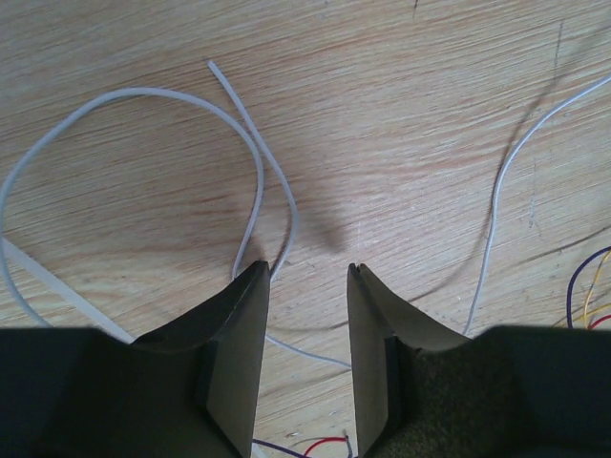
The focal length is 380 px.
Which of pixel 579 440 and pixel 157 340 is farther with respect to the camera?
pixel 157 340

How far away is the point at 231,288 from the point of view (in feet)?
0.362

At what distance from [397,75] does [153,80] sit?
3.00 inches

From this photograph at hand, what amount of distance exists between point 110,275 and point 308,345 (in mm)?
98

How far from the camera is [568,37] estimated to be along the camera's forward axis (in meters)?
0.128

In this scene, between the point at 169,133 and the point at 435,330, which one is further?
the point at 169,133

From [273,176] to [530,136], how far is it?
4.07 inches

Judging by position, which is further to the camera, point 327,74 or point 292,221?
point 292,221

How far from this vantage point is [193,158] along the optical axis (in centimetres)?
12.3

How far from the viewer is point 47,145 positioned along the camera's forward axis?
111mm

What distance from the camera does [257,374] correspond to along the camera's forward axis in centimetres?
11.7

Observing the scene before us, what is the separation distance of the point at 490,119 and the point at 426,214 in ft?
0.142

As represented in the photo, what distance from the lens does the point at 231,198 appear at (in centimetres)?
13.4

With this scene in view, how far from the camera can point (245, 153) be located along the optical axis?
126 mm

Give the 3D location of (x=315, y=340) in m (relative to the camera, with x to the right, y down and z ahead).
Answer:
(0.006, 0.055, 0.185)

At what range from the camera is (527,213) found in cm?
16.9

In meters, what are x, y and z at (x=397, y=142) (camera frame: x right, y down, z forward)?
(0.034, -0.031, 0.136)

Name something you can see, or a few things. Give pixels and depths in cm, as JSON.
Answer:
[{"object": "thin white strip", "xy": [143, 91], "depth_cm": 10.9}]
